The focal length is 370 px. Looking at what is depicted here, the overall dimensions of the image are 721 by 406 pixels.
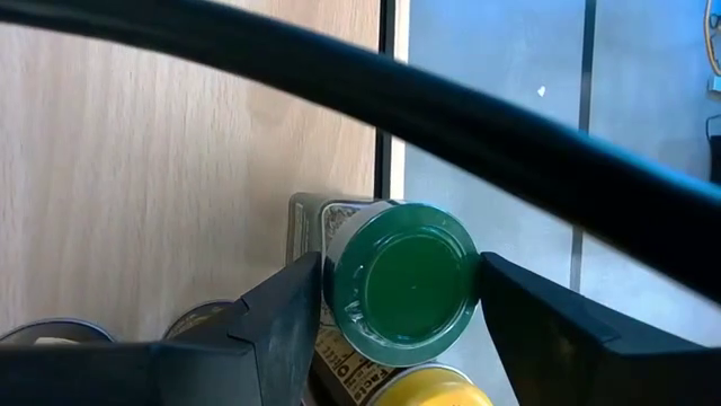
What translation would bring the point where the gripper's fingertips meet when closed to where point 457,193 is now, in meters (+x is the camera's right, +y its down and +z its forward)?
(0.325, -0.059, 1.220)

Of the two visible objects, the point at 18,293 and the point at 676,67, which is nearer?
the point at 18,293

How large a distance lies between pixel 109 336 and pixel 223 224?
6.7cm

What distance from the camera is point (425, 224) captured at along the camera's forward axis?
0.313 ft

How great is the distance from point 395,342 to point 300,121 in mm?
132

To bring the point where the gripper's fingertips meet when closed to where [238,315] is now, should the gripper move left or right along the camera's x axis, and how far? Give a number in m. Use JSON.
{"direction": "left", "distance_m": 0.034}

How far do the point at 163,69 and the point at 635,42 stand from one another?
2360mm

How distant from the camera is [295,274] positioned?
87 millimetres

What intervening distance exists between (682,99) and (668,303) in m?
1.188

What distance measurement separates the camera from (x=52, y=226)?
0.148 m

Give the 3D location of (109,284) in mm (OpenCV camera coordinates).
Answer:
(-112, 35, 158)

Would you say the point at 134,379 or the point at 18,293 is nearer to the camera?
the point at 134,379

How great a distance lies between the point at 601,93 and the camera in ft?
5.715

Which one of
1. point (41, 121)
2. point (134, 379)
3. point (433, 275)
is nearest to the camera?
point (134, 379)

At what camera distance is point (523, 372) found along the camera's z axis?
0.079m

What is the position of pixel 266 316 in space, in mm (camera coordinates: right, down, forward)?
(-18, 20, 66)

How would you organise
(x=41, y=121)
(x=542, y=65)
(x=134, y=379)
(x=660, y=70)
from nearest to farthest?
(x=134, y=379) → (x=41, y=121) → (x=542, y=65) → (x=660, y=70)

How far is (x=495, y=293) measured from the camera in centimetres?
9.1

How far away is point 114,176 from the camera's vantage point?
156 mm

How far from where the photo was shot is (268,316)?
0.217 ft

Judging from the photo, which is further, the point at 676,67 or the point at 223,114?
the point at 676,67

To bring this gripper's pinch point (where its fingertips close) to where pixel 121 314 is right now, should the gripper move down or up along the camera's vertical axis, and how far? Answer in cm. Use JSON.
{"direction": "down", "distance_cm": 3.0}

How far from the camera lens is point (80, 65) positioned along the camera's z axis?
14.8 cm

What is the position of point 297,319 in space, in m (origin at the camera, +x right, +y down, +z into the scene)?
(-0.015, 0.025, 0.079)

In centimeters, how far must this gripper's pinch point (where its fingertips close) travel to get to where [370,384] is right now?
3.9

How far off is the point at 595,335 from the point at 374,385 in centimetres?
7.2

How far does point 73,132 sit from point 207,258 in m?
0.076
